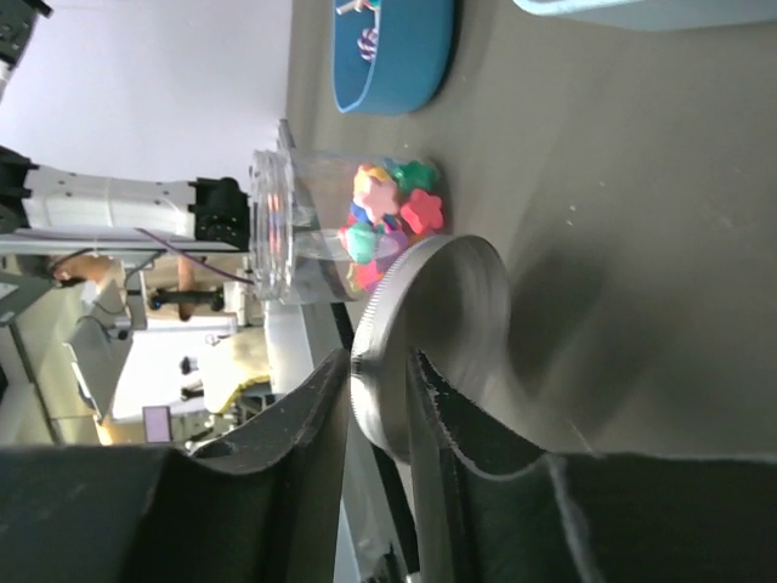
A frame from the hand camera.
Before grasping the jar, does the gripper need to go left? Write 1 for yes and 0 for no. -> 1
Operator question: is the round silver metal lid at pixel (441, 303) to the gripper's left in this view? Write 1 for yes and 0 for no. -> 0
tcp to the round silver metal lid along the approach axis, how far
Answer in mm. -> 33
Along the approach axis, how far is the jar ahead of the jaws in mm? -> 107
